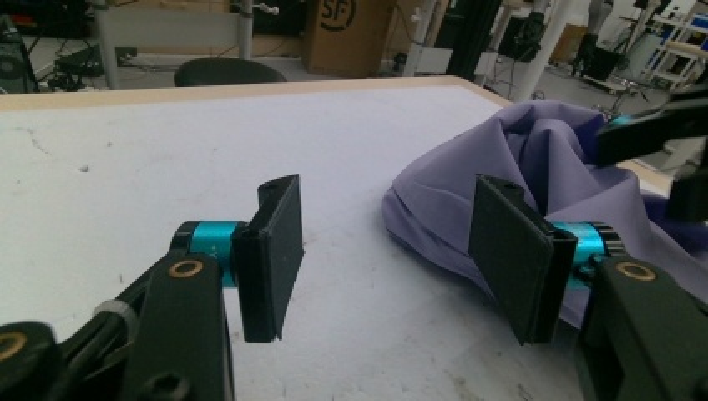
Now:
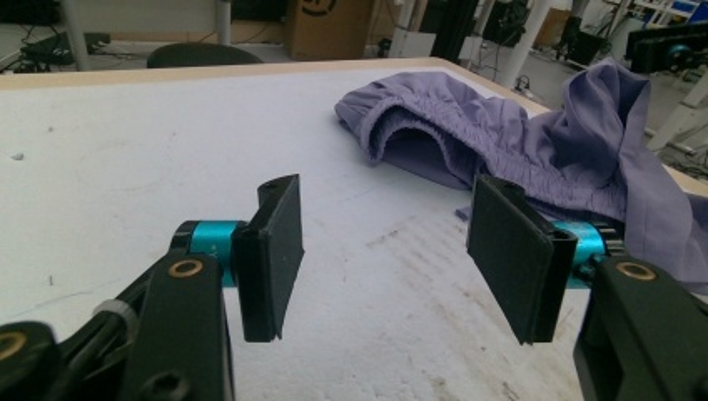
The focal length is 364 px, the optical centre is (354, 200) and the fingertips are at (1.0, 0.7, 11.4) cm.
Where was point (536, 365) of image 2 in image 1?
[549, 369]
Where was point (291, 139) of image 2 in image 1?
[320, 156]
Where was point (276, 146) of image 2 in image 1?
[307, 162]
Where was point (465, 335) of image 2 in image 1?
[482, 340]
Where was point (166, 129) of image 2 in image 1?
[207, 145]
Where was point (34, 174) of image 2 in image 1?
[98, 185]
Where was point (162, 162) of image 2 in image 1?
[207, 176]
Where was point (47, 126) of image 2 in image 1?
[106, 141]
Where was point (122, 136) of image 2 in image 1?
[170, 151]
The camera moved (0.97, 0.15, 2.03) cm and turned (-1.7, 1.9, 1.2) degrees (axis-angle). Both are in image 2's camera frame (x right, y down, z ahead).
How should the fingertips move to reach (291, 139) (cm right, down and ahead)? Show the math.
In image 1: (320, 156)
Lens distortion: small
With the camera's turn undone = (320, 156) rotated by (1.7, -1.9, -1.2) degrees = (307, 146)
Parallax in x = 307 - 291 = 16 px
Pixels from centre = 307 - 354 = -47 px
Depth = (focal length * move right - pixels from centre * move ahead) / parallax = (364 * 0.97 - (-47) * 2.03) / 16 = (353.08 - (-95.41)) / 16 = 448.49 / 16 = 28.0 cm
Right of the camera = (x - centre x) * depth / focal length = (291 - 354) * 28.0 / 364 = -4.8 cm
Down from the camera = (y - centre y) * depth / focal length = (139 - 200) * 28.0 / 364 = -4.7 cm
Offset = (right, down, depth) - fingertips = (-4.8, -4.7, 28.0) - (1.0, 0.7, 11.4) = (-5.8, -5.4, 16.6) cm
If I closed now, would that point be between the fingertips? no
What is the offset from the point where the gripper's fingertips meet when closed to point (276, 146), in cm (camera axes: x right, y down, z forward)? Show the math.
In image 1: (307, 162)
Lens distortion: small
With the camera's turn undone = (307, 162) rotated by (1.7, -1.9, -1.2) degrees = (294, 152)
Parallax in x = 294 - 276 = 18 px
Pixels from centre = 294 - 354 = -60 px
Depth = (focal length * move right - pixels from centre * move ahead) / parallax = (364 * 0.97 - (-60) * 2.03) / 18 = (353.08 - (-121.8)) / 18 = 474.88 / 18 = 26.4 cm
Right of the camera = (x - centre x) * depth / focal length = (276 - 354) * 26.4 / 364 = -5.7 cm
Down from the camera = (y - centre y) * depth / focal length = (146 - 200) * 26.4 / 364 = -3.9 cm
Offset = (right, down, depth) - fingertips = (-5.7, -3.9, 26.4) - (1.0, 0.7, 11.4) = (-6.7, -4.6, 15.0) cm
If I closed now, would that point be between the fingertips? no
